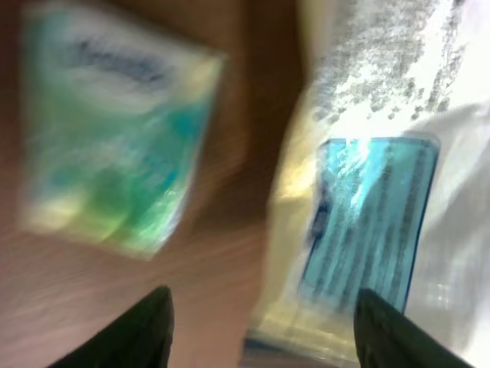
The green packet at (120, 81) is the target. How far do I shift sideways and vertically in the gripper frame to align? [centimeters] 4.4 centimeters left; 5.7 centimeters up.
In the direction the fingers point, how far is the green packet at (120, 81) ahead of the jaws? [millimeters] 33 millimeters.
